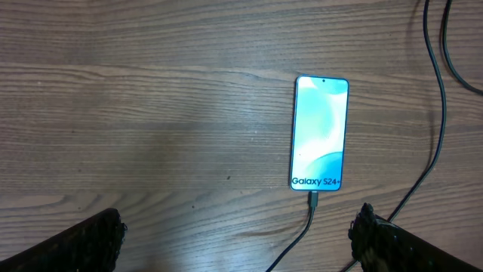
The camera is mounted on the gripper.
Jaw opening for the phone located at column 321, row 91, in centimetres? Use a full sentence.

The phone located at column 321, row 91 is approximately 7.4 cm in width.

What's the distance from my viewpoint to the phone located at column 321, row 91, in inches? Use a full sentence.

The camera sees the phone located at column 321, row 91 at a depth of 13.2 in.

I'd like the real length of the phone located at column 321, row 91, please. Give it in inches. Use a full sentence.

The longest side of the phone located at column 321, row 91 is approximately 6.1 in.

